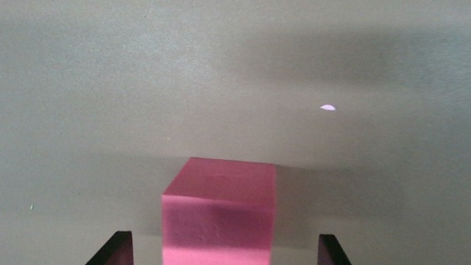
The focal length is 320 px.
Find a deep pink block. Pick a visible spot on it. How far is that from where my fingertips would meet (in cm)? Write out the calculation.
Where the fingertips would meet: pixel (226, 250), depth ≈ 16.4 cm
Deep pink block: pixel (219, 202), depth ≈ 16.4 cm
Forward = object depth - fingertip depth = 16.4 - 16.4 = 0.0 cm
Right of the fingertips ≈ -0.3 cm
Down from the fingertips ≈ -2.5 cm
Total distance = √(forward² + right² + down²) = √(0.0² + (-0.3)² + (-2.5)²) = 2.5 cm
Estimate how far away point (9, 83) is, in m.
0.22
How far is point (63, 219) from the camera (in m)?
0.24
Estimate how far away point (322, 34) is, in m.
0.19
